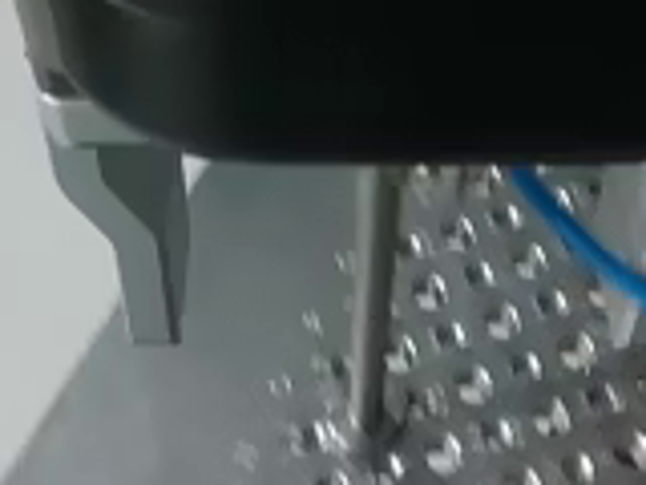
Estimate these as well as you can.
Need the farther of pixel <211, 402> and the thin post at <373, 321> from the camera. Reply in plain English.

Pixel <211, 402>, by depth.

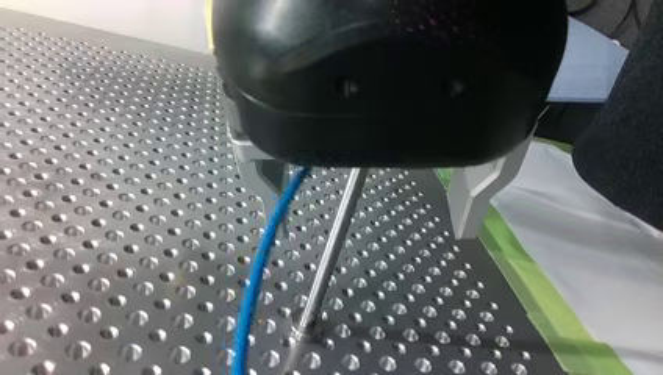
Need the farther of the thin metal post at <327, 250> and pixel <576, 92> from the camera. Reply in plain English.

Pixel <576, 92>, by depth.

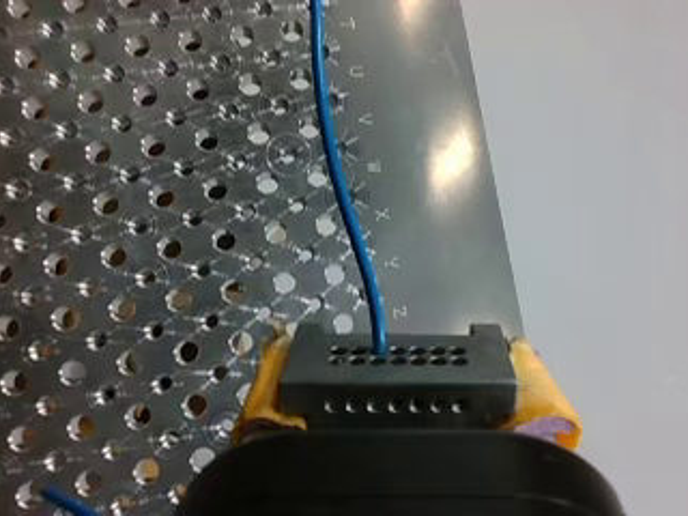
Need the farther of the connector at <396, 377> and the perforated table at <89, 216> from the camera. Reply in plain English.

The perforated table, by depth.

